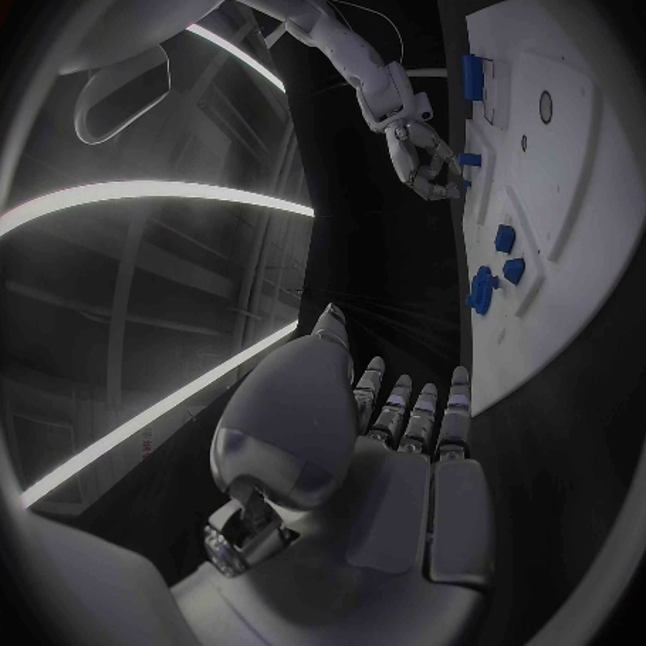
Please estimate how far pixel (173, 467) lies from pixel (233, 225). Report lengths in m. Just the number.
2.203

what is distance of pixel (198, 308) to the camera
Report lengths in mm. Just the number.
2008

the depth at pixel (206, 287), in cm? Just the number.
204.6

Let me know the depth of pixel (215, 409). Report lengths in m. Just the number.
0.915

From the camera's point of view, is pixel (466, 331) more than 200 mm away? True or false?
True

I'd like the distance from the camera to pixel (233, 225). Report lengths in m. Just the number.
2.158

